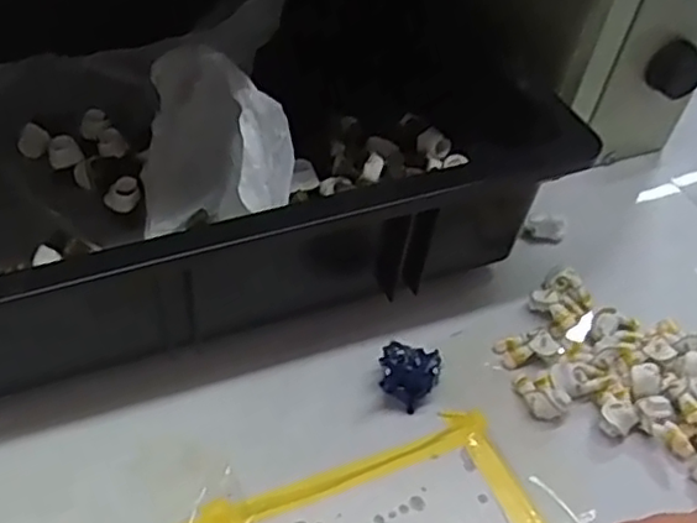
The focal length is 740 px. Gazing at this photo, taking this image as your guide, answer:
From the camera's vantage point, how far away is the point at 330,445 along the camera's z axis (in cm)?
39.2

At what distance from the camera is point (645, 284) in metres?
0.63

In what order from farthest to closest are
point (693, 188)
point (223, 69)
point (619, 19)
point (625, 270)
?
1. point (625, 270)
2. point (693, 188)
3. point (619, 19)
4. point (223, 69)

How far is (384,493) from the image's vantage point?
0.36 m

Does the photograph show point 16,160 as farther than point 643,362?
Yes

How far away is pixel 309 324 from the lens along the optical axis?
0.47 meters

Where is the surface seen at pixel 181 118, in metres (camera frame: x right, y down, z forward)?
(-0.099, -0.083, 0.426)

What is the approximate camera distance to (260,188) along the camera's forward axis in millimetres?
360

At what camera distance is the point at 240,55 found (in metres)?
0.47

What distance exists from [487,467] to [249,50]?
29.3cm

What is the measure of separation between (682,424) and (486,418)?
0.319 ft

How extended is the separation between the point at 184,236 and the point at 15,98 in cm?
17.8

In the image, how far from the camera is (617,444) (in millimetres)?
398

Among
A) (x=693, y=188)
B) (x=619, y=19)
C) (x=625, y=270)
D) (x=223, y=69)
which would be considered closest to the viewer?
(x=223, y=69)

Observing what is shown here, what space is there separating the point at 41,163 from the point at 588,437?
37.4cm

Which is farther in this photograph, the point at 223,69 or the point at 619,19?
the point at 619,19

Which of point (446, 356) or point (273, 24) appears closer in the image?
point (446, 356)

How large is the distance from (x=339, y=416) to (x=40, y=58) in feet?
1.08

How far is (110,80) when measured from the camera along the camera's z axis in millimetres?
510

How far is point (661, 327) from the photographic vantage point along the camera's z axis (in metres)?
0.45

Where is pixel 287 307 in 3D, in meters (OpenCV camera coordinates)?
(-0.042, 0.031, 0.485)

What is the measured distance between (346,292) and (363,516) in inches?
6.21

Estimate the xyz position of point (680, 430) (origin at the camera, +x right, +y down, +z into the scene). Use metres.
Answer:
(0.166, 0.087, 0.397)
